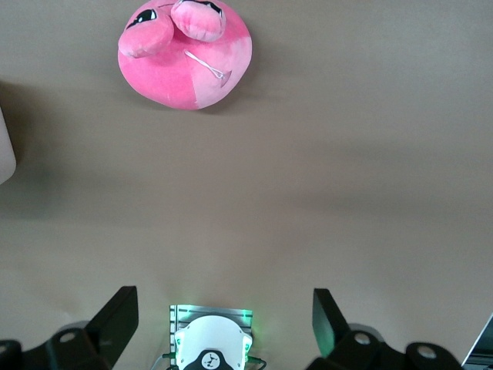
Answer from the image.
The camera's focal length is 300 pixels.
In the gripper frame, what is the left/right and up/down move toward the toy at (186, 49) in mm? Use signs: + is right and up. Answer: [-59, 195]
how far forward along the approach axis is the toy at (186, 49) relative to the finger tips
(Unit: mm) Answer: 202
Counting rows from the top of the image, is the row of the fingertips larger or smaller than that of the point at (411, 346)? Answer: smaller
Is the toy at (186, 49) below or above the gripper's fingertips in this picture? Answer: above
